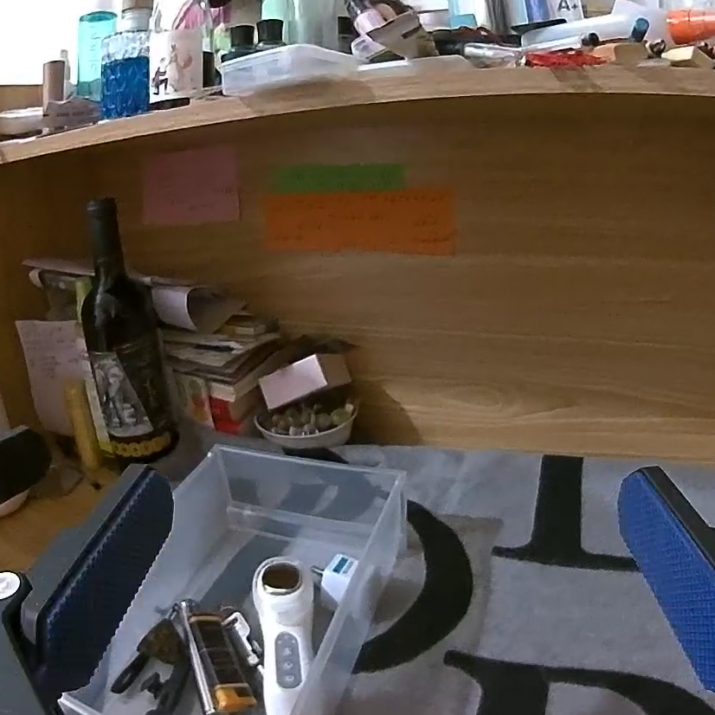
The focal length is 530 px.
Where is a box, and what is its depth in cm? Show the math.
Position in the image: (318, 373)
Endpoints: (263, 393), (346, 363)
Size in pixels = √((346 − 263)² + (393 − 363)²) = 88 px
True size ≈ 9.3 cm
Depth = focal length × true size ÷ size in pixels = 530 × 9.3 ÷ 88 = 56.0 cm
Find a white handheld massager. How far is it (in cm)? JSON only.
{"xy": [284, 589], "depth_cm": 31.6}
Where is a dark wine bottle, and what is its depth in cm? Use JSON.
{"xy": [115, 311], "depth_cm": 43.8}
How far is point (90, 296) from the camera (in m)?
0.435
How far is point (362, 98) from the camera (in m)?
0.281
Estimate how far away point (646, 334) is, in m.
0.484
